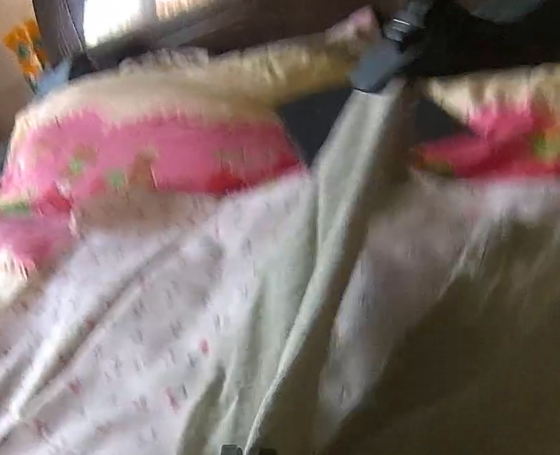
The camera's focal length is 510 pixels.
Q1. What is the distance between the camera and the surface at (479, 105)?
A1. 46.8 cm.

Q2. How much distance lies between the surface at (112, 47) and the surface at (122, 19), point to point?
A2. 8.2 cm.

Q3. Estimate the distance that separates the surface at (68, 94) and the surface at (61, 367).
A3. 63.0 cm.

Q4. Compare the surface at (26, 22) with the surface at (287, 13): which one is closer to the camera?
A4. The surface at (287, 13).

